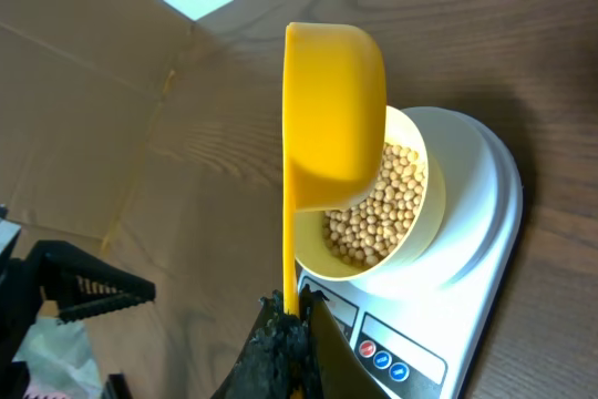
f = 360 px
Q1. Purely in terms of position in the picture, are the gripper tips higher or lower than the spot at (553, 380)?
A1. In the picture, the gripper tips appear higher than the spot at (553, 380).

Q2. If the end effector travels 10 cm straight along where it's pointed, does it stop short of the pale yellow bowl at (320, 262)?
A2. yes

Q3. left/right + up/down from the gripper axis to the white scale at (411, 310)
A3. The sideways and vertical offset from the gripper's axis to the white scale at (411, 310) is 8.4 cm to the right and 9.6 cm down.

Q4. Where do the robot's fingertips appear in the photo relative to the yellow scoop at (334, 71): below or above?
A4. The robot's fingertips appear below the yellow scoop at (334, 71) in the photo.

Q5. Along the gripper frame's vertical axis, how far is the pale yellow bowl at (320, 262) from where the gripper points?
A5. Shift 7.3 cm down.

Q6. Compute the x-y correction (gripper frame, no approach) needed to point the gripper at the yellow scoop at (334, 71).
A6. It's 1.5 cm to the right and 6.1 cm up in the gripper's frame.

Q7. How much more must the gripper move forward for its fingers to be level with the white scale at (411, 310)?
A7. The white scale: 11.4 cm.

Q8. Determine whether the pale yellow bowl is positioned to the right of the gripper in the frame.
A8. yes

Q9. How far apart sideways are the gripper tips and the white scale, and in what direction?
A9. 8.4 cm to the right, roughly.

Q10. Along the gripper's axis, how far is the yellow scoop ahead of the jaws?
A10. Around 3.6 cm forward.

